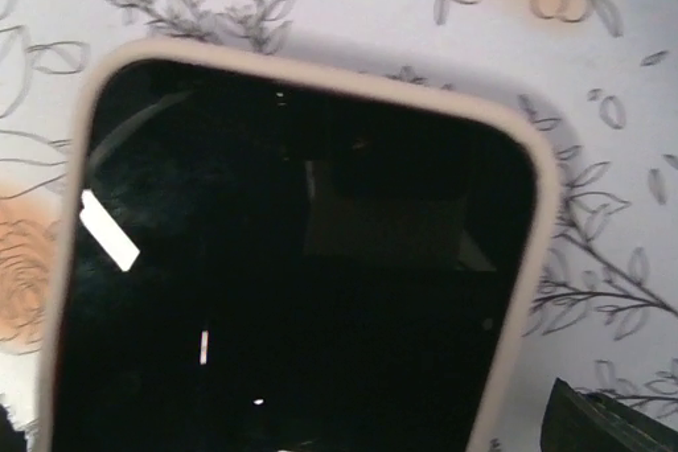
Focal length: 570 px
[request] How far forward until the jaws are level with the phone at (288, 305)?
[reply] around 1 cm
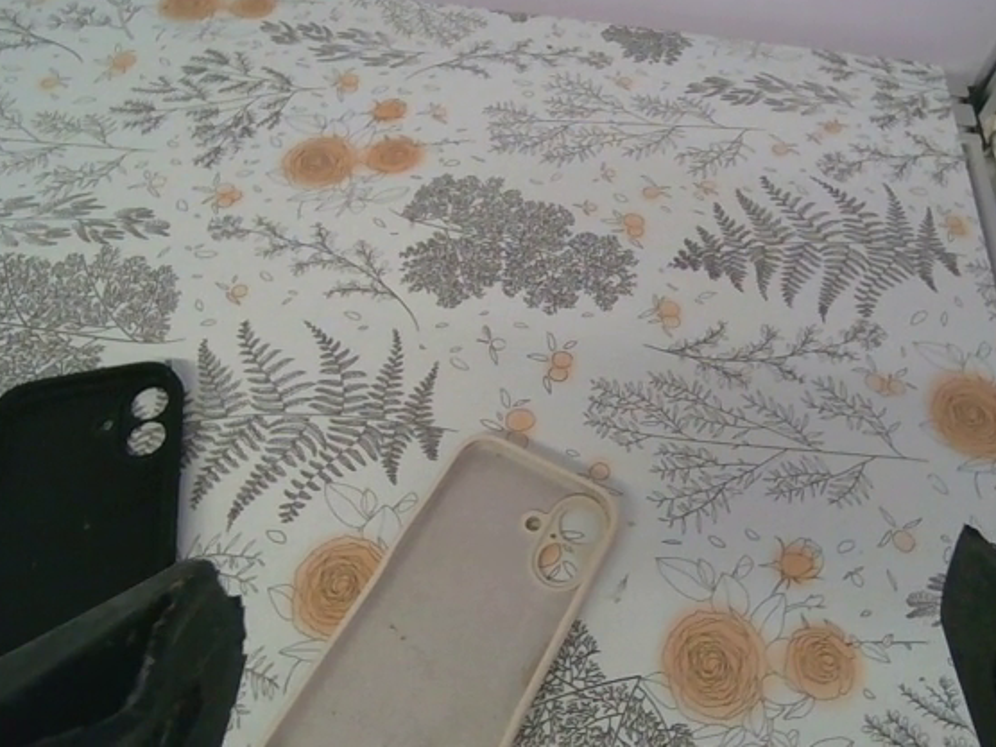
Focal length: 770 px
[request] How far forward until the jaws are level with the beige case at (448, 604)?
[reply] around 15 cm
